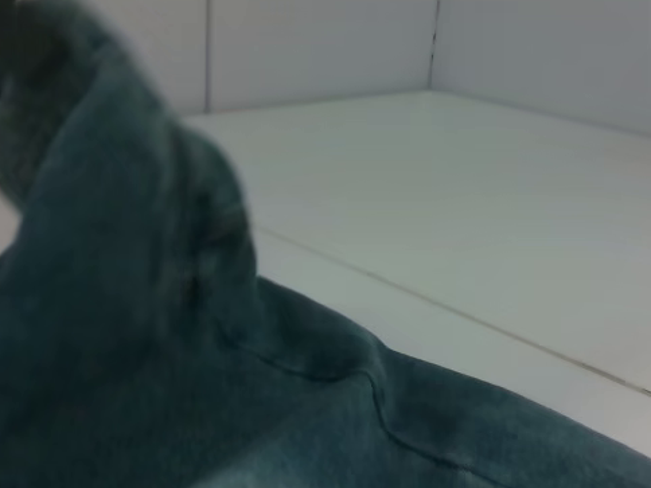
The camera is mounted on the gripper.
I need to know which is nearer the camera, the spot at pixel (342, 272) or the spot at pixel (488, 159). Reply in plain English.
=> Depth-wise, of the spot at pixel (342, 272) and the spot at pixel (488, 159), the nearer is the spot at pixel (342, 272).
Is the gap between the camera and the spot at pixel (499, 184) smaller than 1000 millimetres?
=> Yes.
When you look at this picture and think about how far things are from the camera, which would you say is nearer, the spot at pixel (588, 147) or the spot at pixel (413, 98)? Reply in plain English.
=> Comparing how far the spot at pixel (588, 147) and the spot at pixel (413, 98) are from the camera, the nearer is the spot at pixel (588, 147).
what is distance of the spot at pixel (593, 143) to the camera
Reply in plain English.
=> The spot at pixel (593, 143) sits 935 millimetres from the camera.
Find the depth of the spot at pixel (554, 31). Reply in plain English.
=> The depth of the spot at pixel (554, 31) is 1008 millimetres.
